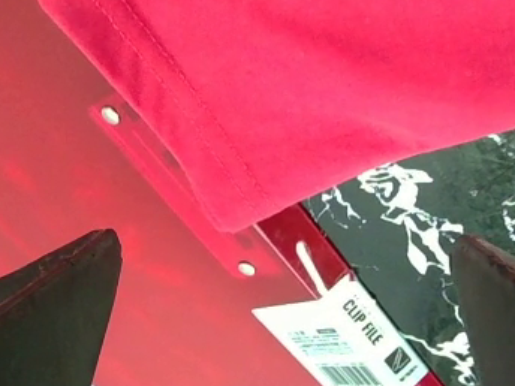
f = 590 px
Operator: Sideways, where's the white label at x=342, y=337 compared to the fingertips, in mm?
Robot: About 24 millimetres right, I think.
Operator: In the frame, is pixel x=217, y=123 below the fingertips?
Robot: No.
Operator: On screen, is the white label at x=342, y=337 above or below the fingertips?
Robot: In the photo, the white label at x=342, y=337 is below the fingertips.
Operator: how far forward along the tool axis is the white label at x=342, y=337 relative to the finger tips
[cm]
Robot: Approximately 3.1 centimetres.
